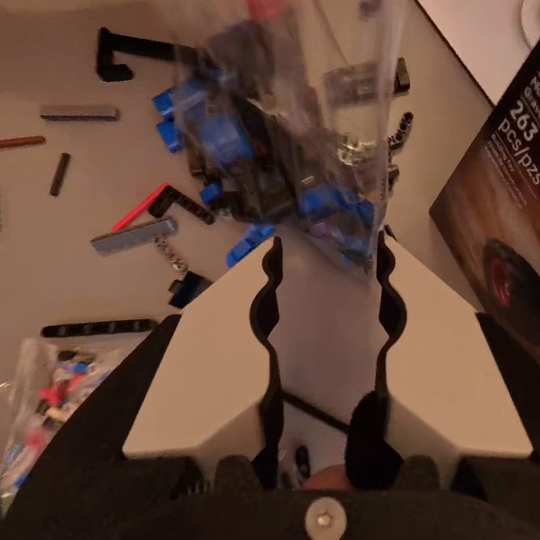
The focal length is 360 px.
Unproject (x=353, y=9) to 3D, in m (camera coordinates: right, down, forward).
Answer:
(0.024, -0.072, 0.096)

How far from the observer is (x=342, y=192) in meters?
0.15

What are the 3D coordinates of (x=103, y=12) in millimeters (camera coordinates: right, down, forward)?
(-120, -197, 302)

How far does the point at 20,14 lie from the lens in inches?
12.49

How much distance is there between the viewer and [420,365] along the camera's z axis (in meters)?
0.07

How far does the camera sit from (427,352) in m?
0.08

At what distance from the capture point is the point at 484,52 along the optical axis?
0.23 metres

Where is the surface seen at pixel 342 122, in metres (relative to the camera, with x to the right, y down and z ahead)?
(0.028, -0.053, 0.125)

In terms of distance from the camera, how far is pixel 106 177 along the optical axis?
274 mm

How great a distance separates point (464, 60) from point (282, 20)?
179 millimetres

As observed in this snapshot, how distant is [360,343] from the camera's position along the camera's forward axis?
0.21 metres

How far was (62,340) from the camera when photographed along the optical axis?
0.845 ft

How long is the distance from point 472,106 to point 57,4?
0.32m

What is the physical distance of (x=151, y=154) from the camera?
27.0cm
